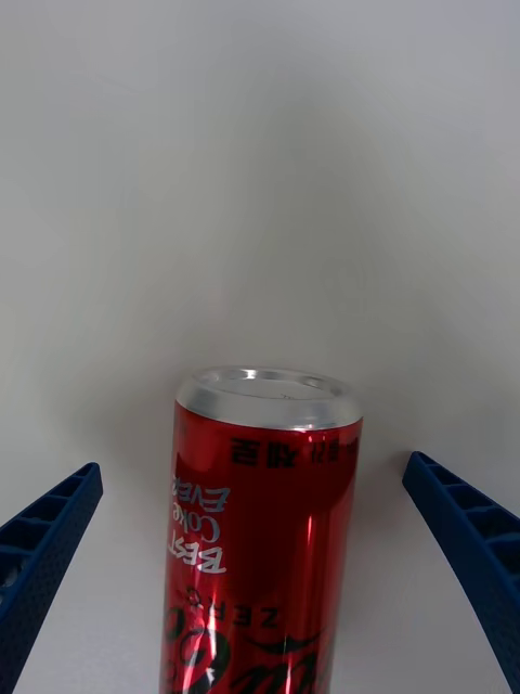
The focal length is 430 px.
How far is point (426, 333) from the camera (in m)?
0.133
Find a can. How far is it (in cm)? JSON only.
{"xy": [261, 531], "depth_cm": 9.9}
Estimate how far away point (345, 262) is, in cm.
13.7
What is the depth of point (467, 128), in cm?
12.5
